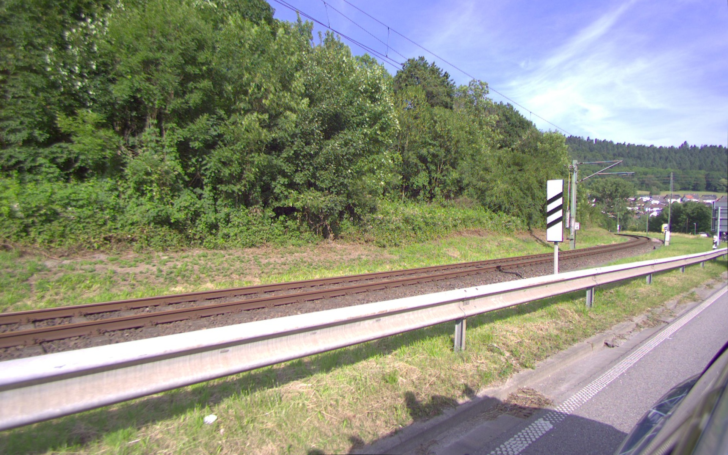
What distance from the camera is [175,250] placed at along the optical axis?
14.1m

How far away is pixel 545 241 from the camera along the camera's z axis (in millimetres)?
39147

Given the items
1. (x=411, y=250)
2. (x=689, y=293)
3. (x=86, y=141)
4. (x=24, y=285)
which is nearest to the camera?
(x=689, y=293)

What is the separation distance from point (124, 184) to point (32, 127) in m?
5.45

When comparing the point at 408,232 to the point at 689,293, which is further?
the point at 408,232

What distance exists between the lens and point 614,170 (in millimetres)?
32369

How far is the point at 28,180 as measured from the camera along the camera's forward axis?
15427 mm

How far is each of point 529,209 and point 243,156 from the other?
1389 inches

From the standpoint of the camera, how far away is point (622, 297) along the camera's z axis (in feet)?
23.6

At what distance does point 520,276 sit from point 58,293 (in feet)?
41.8

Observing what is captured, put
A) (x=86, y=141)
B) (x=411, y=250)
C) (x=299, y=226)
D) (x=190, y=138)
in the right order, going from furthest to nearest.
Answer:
1. (x=411, y=250)
2. (x=299, y=226)
3. (x=190, y=138)
4. (x=86, y=141)

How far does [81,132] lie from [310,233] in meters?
10.1

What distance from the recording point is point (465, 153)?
4590cm

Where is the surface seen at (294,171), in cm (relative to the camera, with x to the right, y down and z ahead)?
(-348, -264, 2008)

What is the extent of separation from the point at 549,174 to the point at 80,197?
4619 centimetres

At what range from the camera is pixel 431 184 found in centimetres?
4727

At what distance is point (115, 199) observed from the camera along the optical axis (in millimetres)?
13023

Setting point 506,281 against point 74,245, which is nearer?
point 506,281

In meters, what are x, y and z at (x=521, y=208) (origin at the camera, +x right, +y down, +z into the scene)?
(18.05, -1.54, 41.82)

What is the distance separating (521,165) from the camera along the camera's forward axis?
152 ft

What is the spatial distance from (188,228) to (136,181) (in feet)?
8.04

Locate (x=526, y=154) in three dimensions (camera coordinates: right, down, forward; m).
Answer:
(21.25, -8.37, 47.77)
